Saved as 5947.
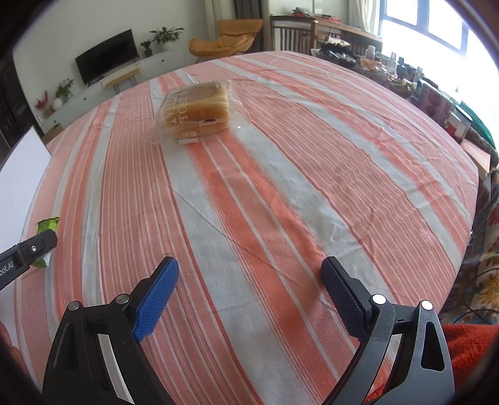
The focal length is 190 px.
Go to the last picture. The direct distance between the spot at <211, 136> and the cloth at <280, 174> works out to 9.6 centimeters.
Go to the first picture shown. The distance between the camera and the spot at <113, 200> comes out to 16.2 centimeters.
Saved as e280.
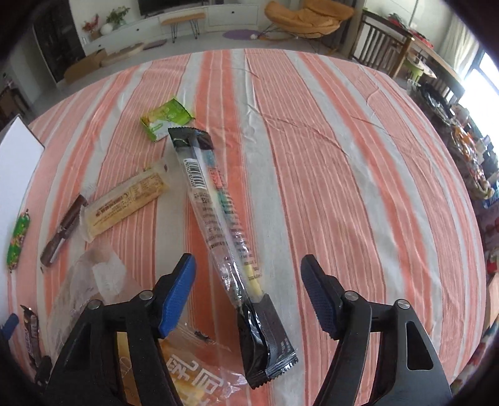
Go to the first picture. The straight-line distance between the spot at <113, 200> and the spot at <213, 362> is 17.0 centimeters.
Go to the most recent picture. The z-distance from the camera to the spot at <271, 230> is 15.0 centimeters.
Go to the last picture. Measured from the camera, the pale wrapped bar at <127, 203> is 15.1 centimeters away.
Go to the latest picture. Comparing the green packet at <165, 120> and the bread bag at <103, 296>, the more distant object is the green packet.
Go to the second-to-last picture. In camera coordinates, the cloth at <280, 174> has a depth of 16.3 centimeters.
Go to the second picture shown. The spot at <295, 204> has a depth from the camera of 15.9 centimeters.
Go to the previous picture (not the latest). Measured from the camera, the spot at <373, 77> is 43.2 centimeters away.
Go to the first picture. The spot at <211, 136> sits 20.4 centimeters from the camera.
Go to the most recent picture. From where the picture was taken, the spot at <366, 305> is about 6.3 centimeters away.
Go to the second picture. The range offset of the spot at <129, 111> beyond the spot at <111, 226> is 6.5 centimeters.
